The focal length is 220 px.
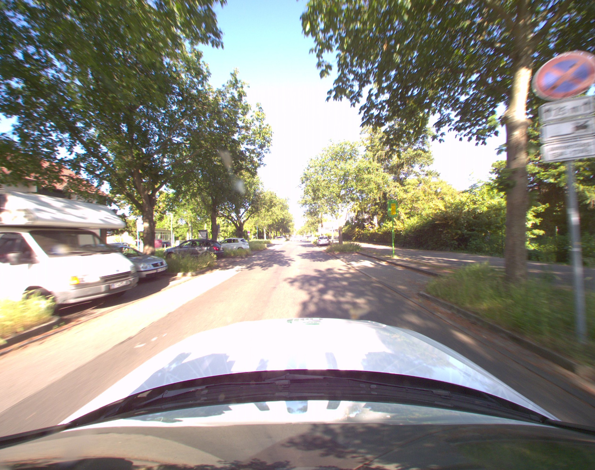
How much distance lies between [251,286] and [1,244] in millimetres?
5615

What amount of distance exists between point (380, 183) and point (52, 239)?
69.6 ft

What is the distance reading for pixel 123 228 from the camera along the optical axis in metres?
6.51

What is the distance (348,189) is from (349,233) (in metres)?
17.3

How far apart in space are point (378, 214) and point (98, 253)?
107 ft

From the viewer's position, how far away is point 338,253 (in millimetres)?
18799

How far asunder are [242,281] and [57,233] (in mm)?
4836

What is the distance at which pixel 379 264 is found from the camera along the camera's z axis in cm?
1131

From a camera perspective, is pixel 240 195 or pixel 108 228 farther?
pixel 240 195

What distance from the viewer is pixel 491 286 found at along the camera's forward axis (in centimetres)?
429

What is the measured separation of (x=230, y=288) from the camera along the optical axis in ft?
22.4

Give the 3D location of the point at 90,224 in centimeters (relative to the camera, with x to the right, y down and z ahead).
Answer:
(-526, -22, 555)

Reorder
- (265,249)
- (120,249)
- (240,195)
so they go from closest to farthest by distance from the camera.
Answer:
(120,249)
(240,195)
(265,249)

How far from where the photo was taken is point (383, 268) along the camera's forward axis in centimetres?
1008

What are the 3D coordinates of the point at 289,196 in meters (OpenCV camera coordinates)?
(-3.34, -9.86, 59.03)

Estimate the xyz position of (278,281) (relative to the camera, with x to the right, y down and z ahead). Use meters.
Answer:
(-0.78, 1.60, 7.59)

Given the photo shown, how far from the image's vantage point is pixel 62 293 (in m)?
4.59

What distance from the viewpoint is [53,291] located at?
4.59 m

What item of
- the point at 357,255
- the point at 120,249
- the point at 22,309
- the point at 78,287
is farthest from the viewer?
the point at 357,255

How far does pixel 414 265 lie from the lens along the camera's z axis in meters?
9.50

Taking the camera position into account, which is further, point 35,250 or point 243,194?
point 243,194

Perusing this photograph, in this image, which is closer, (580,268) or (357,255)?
(580,268)

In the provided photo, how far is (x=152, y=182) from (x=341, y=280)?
10.1 metres
